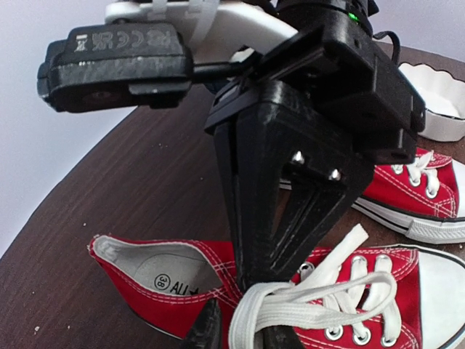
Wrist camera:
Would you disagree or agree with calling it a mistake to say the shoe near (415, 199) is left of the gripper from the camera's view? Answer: Agree.
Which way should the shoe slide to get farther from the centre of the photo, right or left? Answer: Right.
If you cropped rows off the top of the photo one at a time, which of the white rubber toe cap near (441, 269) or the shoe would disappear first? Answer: The shoe.
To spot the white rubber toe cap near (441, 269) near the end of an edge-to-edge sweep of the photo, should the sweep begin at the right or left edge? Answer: Left.
